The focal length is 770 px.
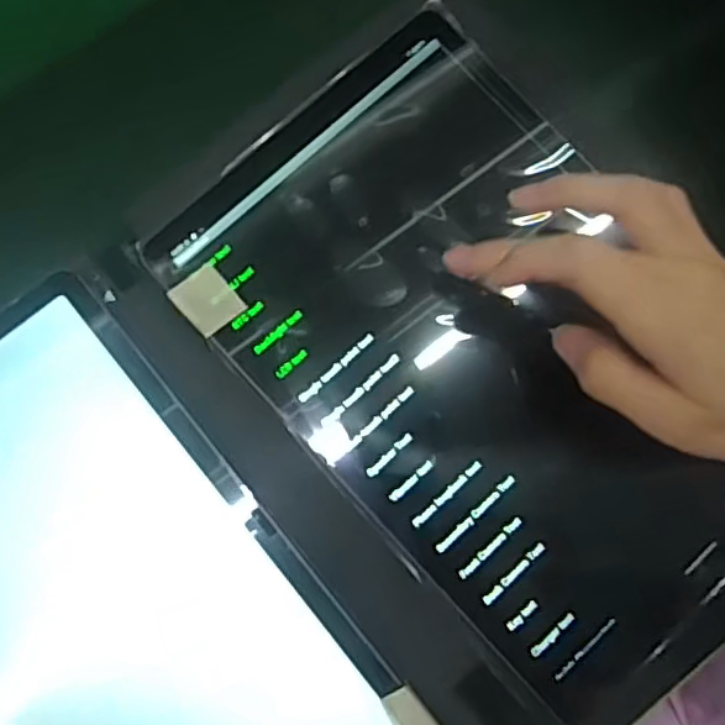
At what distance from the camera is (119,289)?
321 mm

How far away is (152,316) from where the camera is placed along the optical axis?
31.1 centimetres

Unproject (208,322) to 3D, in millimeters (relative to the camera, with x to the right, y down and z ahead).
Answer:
(-62, -16, 310)

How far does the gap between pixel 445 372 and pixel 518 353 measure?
0.030 meters

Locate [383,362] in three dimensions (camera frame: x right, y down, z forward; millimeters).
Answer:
(9, 0, 310)

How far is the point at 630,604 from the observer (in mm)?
301

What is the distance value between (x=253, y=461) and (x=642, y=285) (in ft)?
0.524

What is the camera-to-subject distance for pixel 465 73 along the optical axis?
0.324 m

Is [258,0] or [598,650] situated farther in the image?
[258,0]

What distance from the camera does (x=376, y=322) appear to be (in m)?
0.311

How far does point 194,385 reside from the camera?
12.06 inches

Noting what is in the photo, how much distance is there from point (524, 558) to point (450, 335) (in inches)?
3.66

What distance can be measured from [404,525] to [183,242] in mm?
145

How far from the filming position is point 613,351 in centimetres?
25.3

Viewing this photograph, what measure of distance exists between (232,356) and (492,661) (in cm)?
15.5

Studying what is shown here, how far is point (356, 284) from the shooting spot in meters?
0.313

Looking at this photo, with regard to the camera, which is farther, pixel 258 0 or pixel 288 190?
pixel 258 0

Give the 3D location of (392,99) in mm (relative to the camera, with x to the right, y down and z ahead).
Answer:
(13, -112, 323)

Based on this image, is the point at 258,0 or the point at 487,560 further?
the point at 258,0

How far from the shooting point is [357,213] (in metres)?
0.317

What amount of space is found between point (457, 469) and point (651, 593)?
9.1cm
